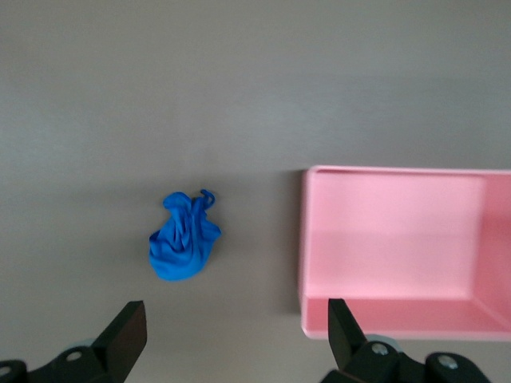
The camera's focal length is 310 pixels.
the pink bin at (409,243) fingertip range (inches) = 17
